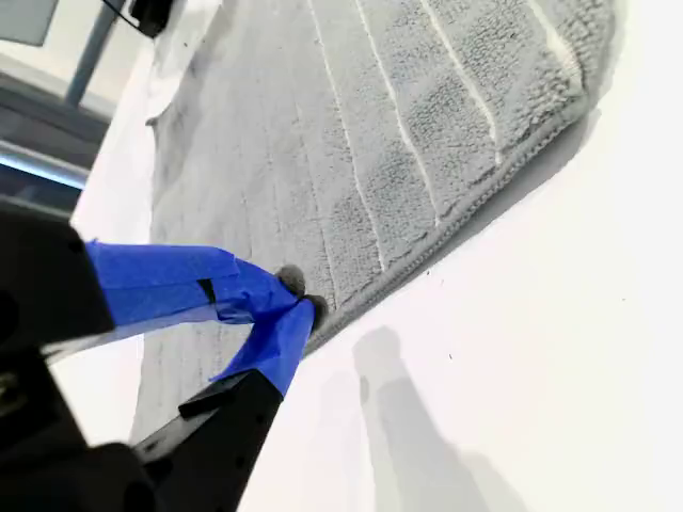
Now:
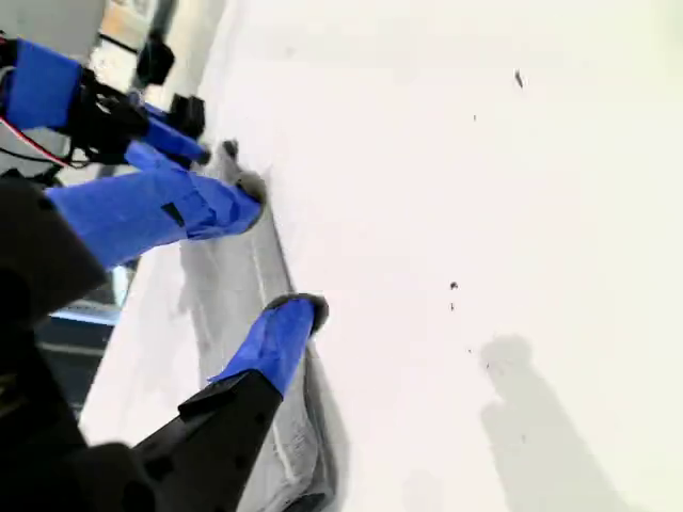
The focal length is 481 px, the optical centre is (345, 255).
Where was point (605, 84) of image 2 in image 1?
out of view
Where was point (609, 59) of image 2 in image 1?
out of view
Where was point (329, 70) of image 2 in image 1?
out of view
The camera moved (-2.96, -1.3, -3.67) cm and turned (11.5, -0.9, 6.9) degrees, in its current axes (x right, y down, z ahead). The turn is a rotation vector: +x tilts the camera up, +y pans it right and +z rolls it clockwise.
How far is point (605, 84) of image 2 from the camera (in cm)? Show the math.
Same point in image 1: out of view, so can't triangulate
Depth by eye ≈ 19.1 cm
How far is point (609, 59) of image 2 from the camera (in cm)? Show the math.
Same point in image 1: out of view, so can't triangulate
Depth by eye ≈ 19.3 cm
